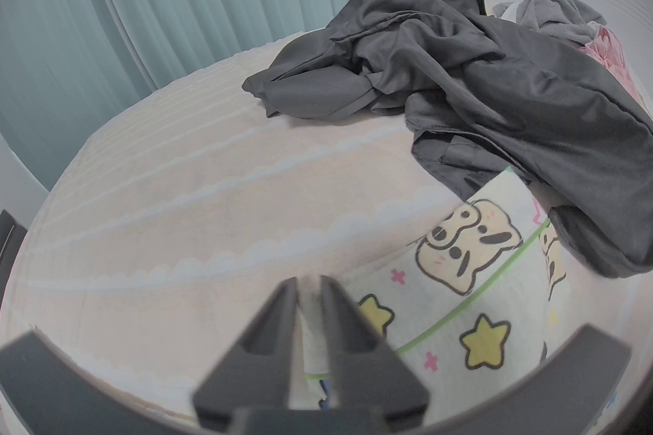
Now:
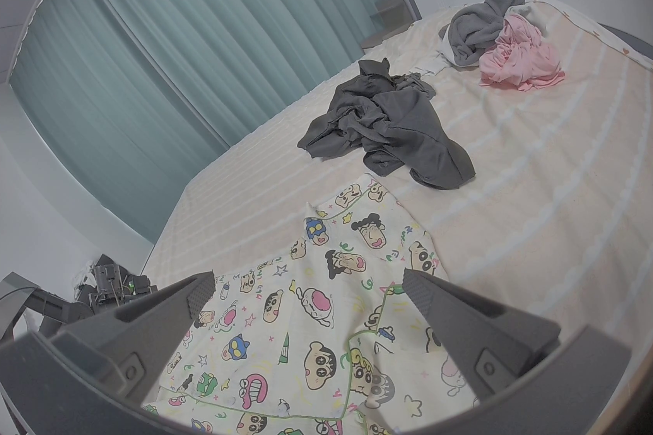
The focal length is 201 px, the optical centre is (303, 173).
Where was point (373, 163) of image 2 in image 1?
[442, 162]
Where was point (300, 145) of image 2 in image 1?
[248, 86]
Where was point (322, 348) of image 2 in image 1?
out of view
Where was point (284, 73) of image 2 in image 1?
[252, 14]
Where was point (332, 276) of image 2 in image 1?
out of view
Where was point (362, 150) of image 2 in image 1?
[402, 124]
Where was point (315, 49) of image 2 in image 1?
out of view
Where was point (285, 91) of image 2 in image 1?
[246, 36]
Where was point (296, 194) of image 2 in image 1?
[214, 197]
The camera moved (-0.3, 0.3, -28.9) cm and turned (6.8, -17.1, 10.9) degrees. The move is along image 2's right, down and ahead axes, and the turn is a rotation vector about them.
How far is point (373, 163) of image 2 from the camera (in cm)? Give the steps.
Same point in image 1: (442, 162)
Lens distortion: too large to triangulate
Depth by eye ≈ 38.5 cm
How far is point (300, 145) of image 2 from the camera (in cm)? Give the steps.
Same point in image 1: (248, 86)
Lens distortion: too large to triangulate
Depth by eye ≈ 56.0 cm
